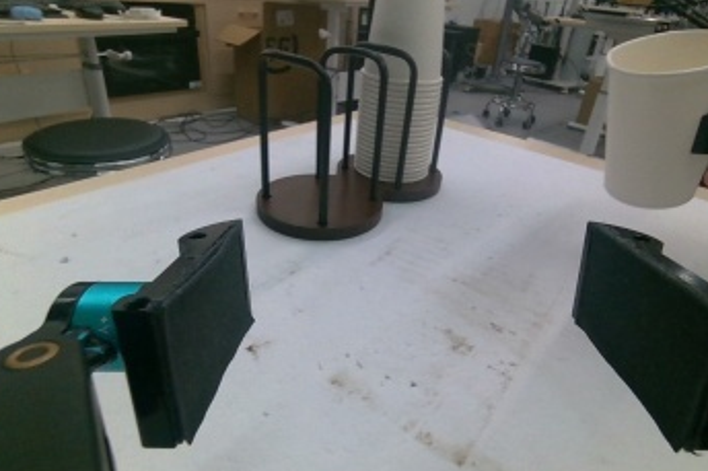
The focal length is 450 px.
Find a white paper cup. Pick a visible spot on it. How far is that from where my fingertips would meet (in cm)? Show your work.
Where the fingertips would meet: pixel (410, 272), depth ≈ 11.4 cm
White paper cup: pixel (653, 161), depth ≈ 26.7 cm
Forward = object depth - fingertip depth = 26.7 - 11.4 = 15.3 cm
Right of the fingertips ≈ 15.9 cm
Down from the fingertips ≈ -5.7 cm
Distance = √(forward² + right² + down²) = √(15.3² + 15.9² + (-5.7)²) = 22.8 cm
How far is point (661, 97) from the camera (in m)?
0.24
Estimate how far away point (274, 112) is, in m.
2.74
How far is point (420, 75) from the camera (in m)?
0.39
